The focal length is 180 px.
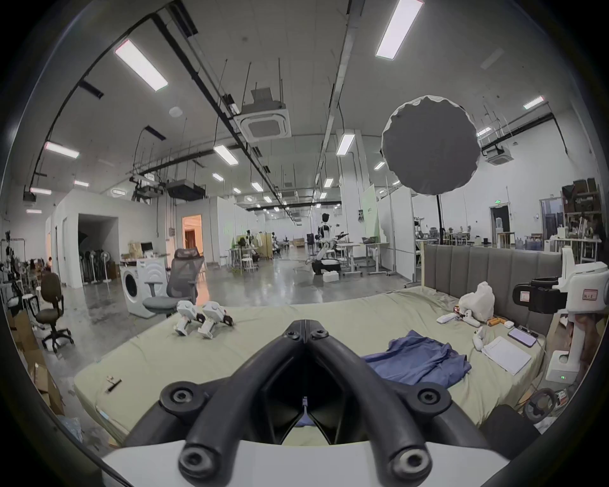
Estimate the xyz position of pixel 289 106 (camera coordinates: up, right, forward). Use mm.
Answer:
(4321, -474, 4549)

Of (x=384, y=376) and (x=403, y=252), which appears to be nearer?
(x=384, y=376)

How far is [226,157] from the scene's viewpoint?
14.124ft

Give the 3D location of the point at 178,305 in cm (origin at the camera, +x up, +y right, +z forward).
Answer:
(-36.4, -74.6, 85.1)

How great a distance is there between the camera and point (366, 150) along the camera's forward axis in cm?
637.7

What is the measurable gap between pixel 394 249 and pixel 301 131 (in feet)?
17.700

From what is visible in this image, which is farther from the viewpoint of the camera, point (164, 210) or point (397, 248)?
point (164, 210)

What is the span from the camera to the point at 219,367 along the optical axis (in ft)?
1.794

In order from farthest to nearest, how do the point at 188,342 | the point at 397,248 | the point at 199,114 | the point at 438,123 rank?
the point at 199,114, the point at 397,248, the point at 438,123, the point at 188,342

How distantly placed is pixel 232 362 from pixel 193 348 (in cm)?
24.8

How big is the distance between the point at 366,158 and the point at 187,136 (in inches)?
266.53

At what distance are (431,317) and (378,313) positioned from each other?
318mm

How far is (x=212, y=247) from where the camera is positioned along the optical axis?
6623mm

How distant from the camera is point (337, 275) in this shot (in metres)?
3.727

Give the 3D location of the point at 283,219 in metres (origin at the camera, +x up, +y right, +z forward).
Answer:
(1.080, -0.941, 7.791)

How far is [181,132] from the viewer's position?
451.6cm

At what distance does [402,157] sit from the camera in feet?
3.861

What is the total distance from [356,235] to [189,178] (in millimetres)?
7070

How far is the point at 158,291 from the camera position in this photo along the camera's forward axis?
1.762 meters

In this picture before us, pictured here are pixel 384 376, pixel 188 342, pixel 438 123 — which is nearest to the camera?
pixel 384 376

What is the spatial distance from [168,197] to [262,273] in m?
5.442

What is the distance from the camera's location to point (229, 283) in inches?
164.71

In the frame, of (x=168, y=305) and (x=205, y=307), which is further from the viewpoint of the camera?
(x=168, y=305)
